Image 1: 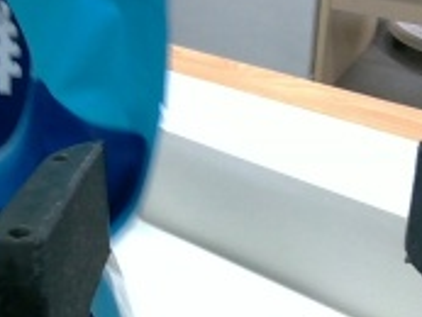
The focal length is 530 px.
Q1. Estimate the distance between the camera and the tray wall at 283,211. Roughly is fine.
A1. 32 centimeters

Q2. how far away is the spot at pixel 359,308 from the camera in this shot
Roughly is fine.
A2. 32 centimeters

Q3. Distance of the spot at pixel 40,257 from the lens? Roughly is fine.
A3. 7 centimeters

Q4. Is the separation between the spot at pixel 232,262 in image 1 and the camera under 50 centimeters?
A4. yep

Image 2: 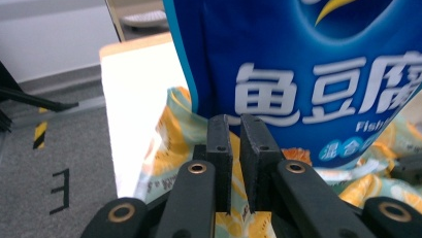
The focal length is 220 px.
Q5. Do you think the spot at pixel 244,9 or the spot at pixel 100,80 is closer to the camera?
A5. the spot at pixel 244,9

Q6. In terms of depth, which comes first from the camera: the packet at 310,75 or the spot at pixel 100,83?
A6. the packet at 310,75

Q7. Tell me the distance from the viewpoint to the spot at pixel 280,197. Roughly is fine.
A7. 7 centimeters

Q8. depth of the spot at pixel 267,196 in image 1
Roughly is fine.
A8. 32 centimeters

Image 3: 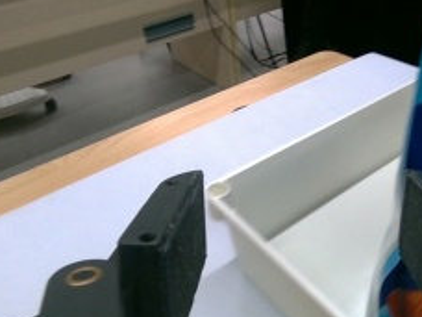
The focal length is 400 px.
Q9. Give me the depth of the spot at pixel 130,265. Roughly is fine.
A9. 8 centimeters

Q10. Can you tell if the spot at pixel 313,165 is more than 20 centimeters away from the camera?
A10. yep

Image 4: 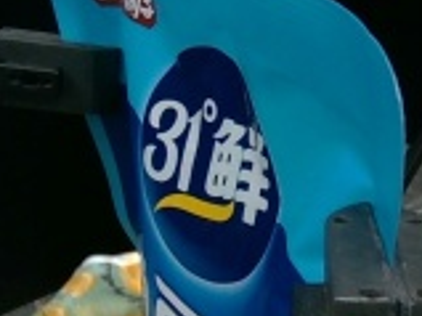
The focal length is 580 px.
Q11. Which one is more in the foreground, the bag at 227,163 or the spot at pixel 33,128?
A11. the bag at 227,163

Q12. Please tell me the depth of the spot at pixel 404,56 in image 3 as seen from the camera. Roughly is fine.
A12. 129 centimeters

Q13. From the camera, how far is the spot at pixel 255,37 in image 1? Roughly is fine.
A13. 170 centimeters

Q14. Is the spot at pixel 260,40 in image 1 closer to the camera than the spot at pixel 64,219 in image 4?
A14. nope

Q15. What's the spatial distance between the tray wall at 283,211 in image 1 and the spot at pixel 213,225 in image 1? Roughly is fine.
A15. 6 centimeters

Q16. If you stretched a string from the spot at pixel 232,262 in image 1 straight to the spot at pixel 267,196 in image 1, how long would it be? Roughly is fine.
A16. 6 centimeters

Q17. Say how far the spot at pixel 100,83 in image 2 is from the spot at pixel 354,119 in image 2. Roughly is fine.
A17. 153 centimeters

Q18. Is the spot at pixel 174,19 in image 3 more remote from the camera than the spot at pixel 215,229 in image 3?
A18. yep

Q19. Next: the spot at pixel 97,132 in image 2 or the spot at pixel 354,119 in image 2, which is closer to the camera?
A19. the spot at pixel 354,119 in image 2

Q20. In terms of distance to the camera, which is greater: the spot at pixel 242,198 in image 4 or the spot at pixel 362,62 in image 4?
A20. the spot at pixel 242,198 in image 4

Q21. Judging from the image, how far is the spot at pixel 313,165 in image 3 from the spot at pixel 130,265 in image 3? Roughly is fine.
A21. 30 centimeters

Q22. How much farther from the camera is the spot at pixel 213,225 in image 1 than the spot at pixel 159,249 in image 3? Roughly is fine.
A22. 28 centimeters

